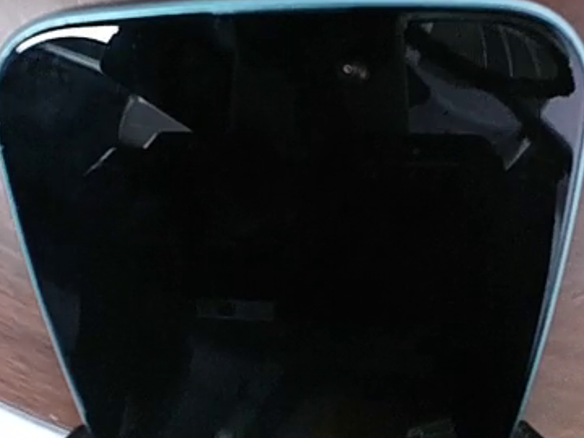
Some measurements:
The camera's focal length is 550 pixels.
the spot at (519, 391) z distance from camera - 79mm
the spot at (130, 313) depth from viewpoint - 73mm
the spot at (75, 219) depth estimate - 67mm
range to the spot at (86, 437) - 88mm
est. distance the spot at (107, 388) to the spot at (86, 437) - 17mm
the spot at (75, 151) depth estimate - 63mm
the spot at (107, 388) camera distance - 80mm
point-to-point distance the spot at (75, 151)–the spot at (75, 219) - 9mm
